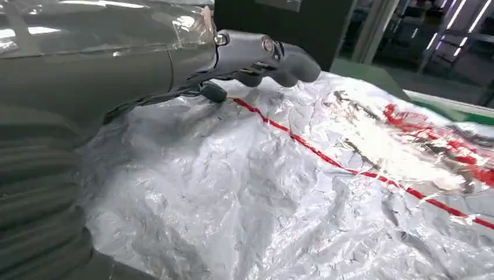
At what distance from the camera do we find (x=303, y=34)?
271mm

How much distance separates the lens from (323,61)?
11.11 inches

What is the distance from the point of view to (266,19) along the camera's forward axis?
0.884 feet

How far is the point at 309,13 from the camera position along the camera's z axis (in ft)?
0.850

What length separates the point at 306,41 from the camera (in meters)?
0.274

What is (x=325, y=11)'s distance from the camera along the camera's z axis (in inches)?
10.04

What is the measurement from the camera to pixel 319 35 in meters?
0.269

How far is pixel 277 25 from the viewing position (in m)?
0.271
